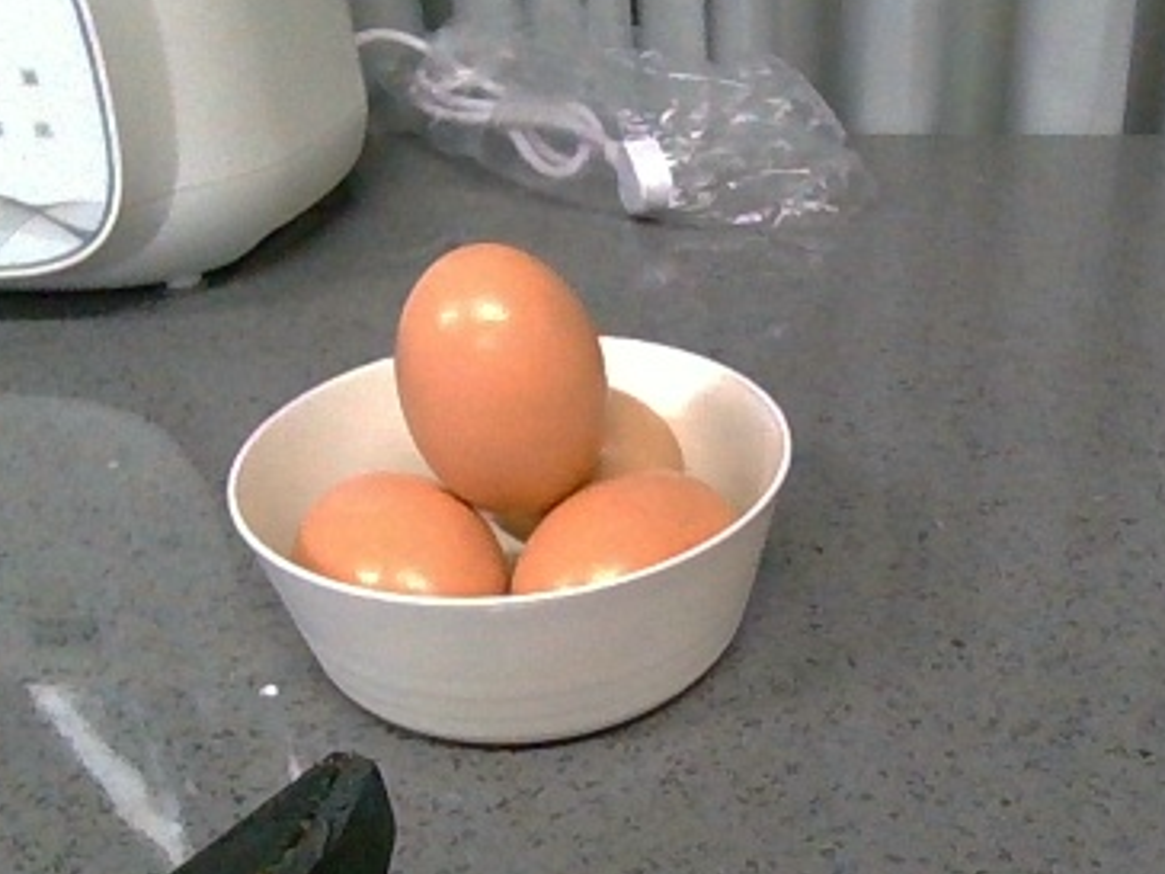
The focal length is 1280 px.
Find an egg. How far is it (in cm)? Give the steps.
Position in the image: (392, 533)
Edges: (304, 516), (500, 549)
Size in the image = √((500 - 304)² + (549 - 516)²) = 199 px
Actual size ≈ 4.2 cm
Depth = focal length × actual size / size in the image = 1280 × 4.2 / 199 = 27.0 cm
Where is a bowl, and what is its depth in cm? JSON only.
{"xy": [574, 661], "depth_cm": 24.1}
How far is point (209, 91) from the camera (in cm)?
43.4
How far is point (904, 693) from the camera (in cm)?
27.8
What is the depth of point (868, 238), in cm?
53.7
